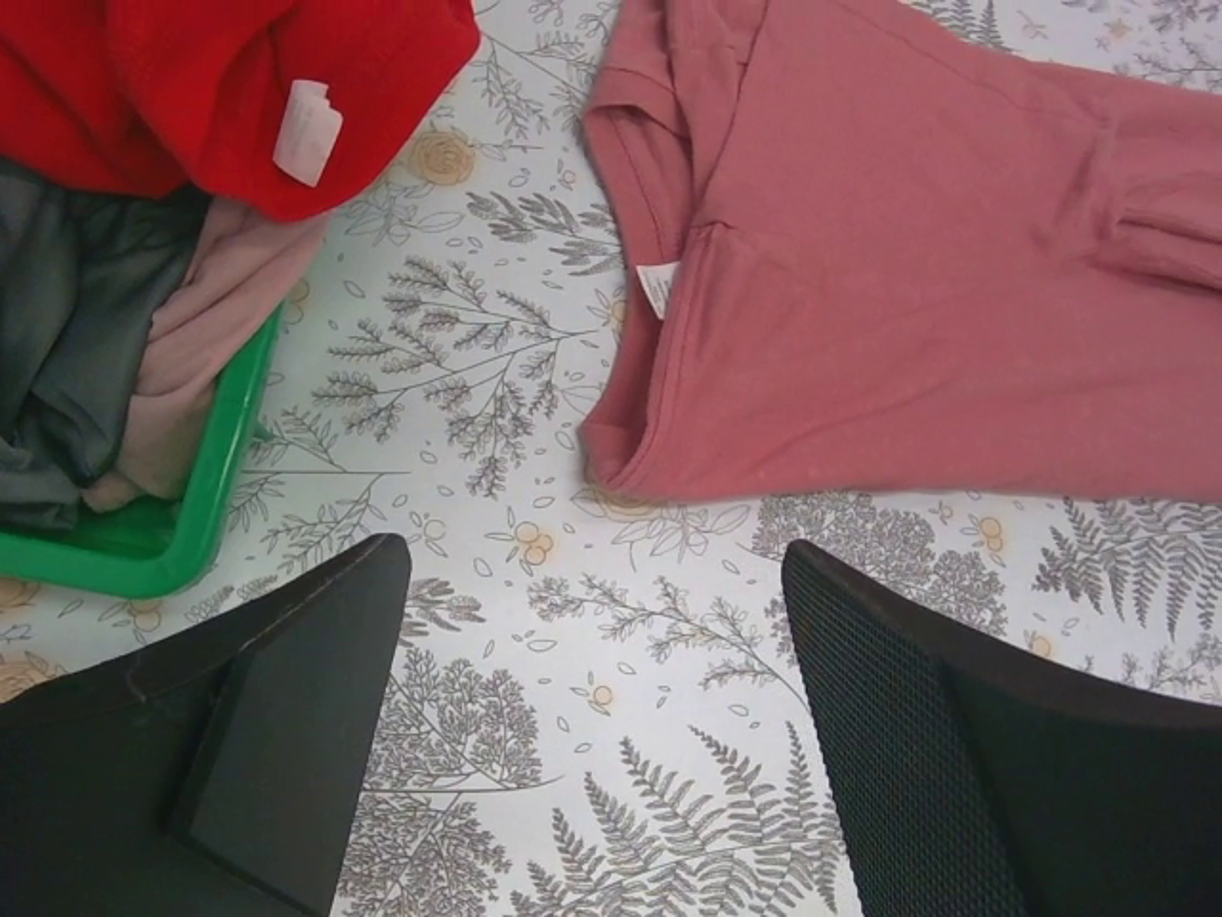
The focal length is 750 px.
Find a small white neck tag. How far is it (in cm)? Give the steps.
Position in the image: (312, 125)
Endpoints: (296, 180), (322, 82)
Apparent size = sqrt((322 - 296)^2 + (180 - 82)^2) = 101 px
Actual size ≈ 3.0 cm
Depth = focal length * actual size / apparent size = 750 * 3.0 / 101 = 22.3 cm
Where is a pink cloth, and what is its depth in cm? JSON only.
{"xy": [944, 243], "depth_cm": 36.5}
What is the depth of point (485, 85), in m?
0.339
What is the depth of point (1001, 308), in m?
0.366
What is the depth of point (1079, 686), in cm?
7.7
